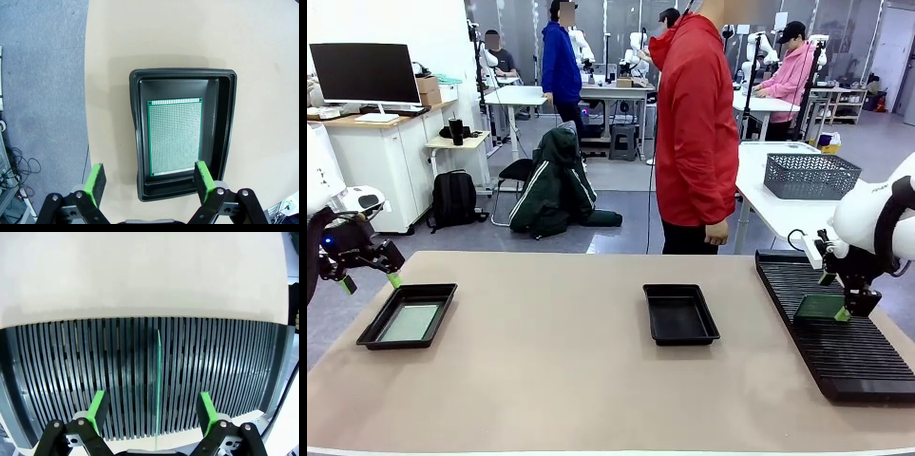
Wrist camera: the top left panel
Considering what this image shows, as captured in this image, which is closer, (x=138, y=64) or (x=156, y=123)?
(x=138, y=64)

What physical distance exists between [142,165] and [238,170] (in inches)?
8.09

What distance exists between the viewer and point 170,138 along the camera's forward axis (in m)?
0.241

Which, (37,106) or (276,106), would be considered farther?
(37,106)

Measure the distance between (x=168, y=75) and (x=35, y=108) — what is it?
116.9 centimetres

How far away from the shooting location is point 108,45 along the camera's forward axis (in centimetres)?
19.6

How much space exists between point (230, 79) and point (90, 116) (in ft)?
0.626

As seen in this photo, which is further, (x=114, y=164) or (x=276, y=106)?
(x=276, y=106)

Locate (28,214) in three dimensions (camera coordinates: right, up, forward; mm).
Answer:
(-1177, -969, 1114)

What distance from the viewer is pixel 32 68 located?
93.4cm

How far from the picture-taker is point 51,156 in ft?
3.688

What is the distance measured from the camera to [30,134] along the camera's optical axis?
1.049m

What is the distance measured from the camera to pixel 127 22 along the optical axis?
0.629ft

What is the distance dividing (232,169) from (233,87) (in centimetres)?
16.9

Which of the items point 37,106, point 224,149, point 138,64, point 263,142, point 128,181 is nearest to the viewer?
point 138,64

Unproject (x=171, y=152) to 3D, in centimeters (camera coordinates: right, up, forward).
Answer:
(3.2, -5.7, 24.7)

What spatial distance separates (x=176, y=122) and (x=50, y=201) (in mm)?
189

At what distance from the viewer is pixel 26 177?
1.126 metres

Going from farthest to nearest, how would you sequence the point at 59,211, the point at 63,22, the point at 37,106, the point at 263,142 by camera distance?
the point at 37,106
the point at 63,22
the point at 263,142
the point at 59,211

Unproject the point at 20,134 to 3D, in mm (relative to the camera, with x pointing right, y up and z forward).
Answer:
(-1009, -158, 1032)

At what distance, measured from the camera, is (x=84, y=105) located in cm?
106.6

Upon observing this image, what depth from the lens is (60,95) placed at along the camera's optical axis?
102.2 centimetres

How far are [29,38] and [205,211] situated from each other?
1.307 metres
